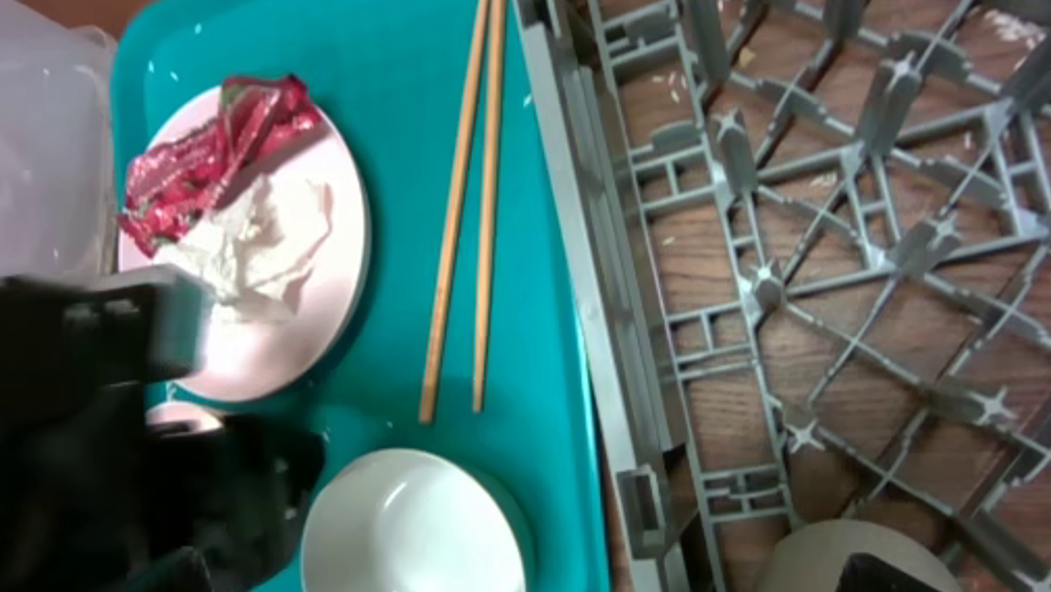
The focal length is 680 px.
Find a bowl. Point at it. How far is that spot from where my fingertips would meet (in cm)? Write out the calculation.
Where the fingertips would meet: pixel (518, 589), depth ≈ 9.5 cm
Bowl: pixel (412, 570), depth ≈ 35.5 cm
Forward = object depth − fingertip depth = 35.5 − 9.5 = 26.0 cm
Right of the fingertips ≈ -5.6 cm
Down from the fingertips ≈ 8.5 cm
Straight-line distance = √(forward² + right² + down²) = √(26.0² + (-5.6)² + 8.5²) = 27.9 cm
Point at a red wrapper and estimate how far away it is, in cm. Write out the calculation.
Pixel: (181, 175)
Opposite edges: (121, 228), (298, 80)
Size in the image = √((298 − 121)² + (228 − 80)²) = 231 px
Real size ≈ 13.5 cm
Distance = focal length × real size / size in the image = 680 × 13.5 / 231 = 39.7 cm
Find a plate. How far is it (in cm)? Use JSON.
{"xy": [260, 354], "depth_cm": 39.8}
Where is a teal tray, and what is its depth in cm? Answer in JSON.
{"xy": [366, 34], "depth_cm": 38.4}
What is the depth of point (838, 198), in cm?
27.9
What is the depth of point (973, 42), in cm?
26.9
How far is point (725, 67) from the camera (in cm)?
29.0
